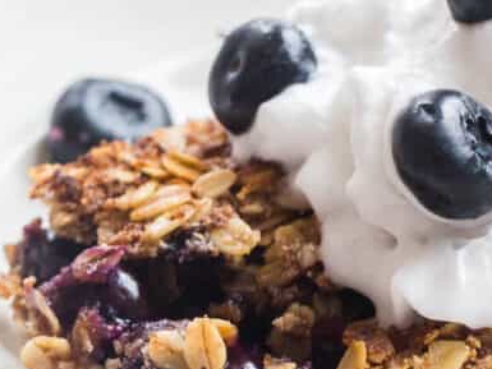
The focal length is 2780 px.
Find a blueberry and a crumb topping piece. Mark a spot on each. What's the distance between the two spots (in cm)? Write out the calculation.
Blueberry: pixel (453, 153), depth ≈ 34.9 cm
Crumb topping piece: pixel (166, 194), depth ≈ 36.7 cm
Gap in the image plane ≈ 3.8 cm
Depth gap = 36.7 − 34.9 = 1.8 cm
Distance = √(gap in the image plane² + depth gap²) = √(3.8² + 1.8²) = 4.2 cm
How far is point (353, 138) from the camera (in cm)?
36.1
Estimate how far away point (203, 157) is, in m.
0.380
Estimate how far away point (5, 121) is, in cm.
40.6
